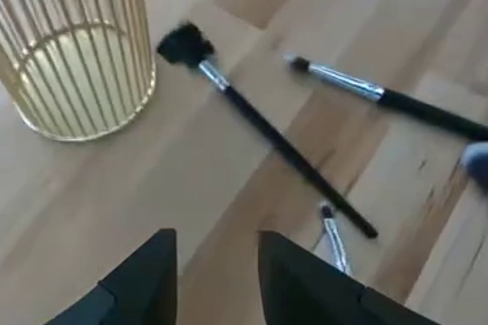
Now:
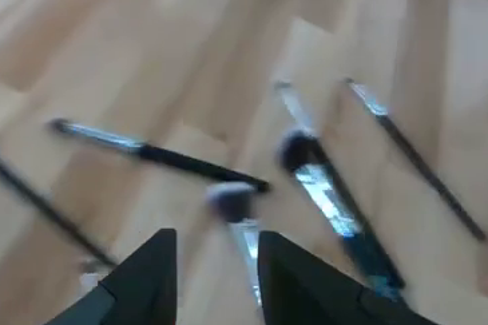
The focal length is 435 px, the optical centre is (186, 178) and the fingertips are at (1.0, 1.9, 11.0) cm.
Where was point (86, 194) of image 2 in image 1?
[324, 137]
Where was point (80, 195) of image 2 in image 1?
[318, 137]
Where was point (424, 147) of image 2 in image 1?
out of view
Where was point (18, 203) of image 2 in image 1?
[255, 138]
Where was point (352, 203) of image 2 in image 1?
out of view
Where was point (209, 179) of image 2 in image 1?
[467, 137]
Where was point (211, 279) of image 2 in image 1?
[469, 246]
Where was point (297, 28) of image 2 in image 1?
out of view
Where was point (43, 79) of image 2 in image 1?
[280, 17]
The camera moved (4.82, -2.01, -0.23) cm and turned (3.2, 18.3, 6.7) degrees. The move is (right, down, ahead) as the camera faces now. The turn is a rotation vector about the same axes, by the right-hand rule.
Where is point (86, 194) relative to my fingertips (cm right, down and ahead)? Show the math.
In image 1: (324, 137)
Lens distortion: small
Without the rotation = (324, 137) rotated by (-3.2, -18.3, -6.7) degrees = (177, 156)
Shift in x = 177 - 86 = 91 px
Pixels from centre = 177 - 186 = -9 px
Depth = (focal length × move right - pixels from centre × move ahead) / shift = (435 × 4.82 - (-9) × (-0.23)) / 91 = (2096.7 - 2.07) / 91 = 2094.63 / 91 = 23.0 cm
Right of the camera = (x - centre x) × depth / focal length = (86 - 186) × 23.0 / 435 = -5.3 cm
Down from the camera = (y - centre y) × depth / focal length = (194 - 178) × 23.0 / 435 = 0.8 cm
Offset = (right, down, depth) - fingertips = (-5.3, 0.8, 23.0) - (1.0, 1.9, 11.0) = (-6.3, -1.1, 12.0) cm
Between the fingers? no
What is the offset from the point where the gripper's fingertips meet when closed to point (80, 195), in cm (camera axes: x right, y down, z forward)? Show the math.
In image 1: (318, 137)
Lens distortion: small
Without the rotation = (318, 137) rotated by (-3.2, -18.3, -6.7) degrees = (171, 156)
Shift in x = 171 - 80 = 91 px
Pixels from centre = 171 - 186 = -15 px
Depth = (focal length × move right - pixels from centre × move ahead) / shift = (435 × 4.82 - (-15) × (-0.23)) / 91 = (2096.7 - 3.45) / 91 = 2093.25 / 91 = 23.0 cm
Right of the camera = (x - centre x) × depth / focal length = (80 - 186) × 23.0 / 435 = -5.6 cm
Down from the camera = (y - centre y) × depth / focal length = (195 - 178) × 23.0 / 435 = 0.9 cm
Offset = (right, down, depth) - fingertips = (-5.6, 0.9, 23.0) - (1.0, 1.9, 11.0) = (-6.6, -1.0, 12.0) cm
Between the fingers? no
